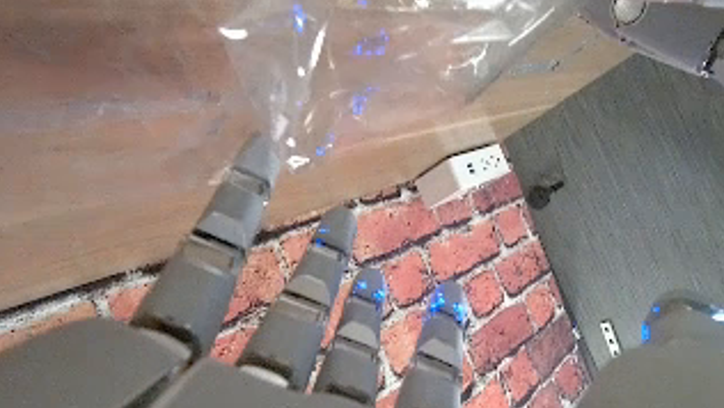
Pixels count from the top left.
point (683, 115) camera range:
1805 millimetres
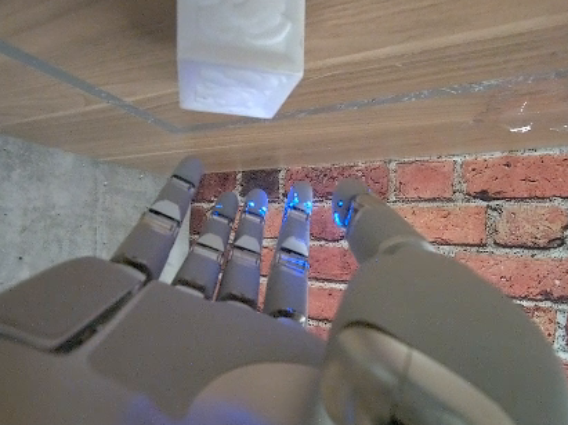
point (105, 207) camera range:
546 millimetres
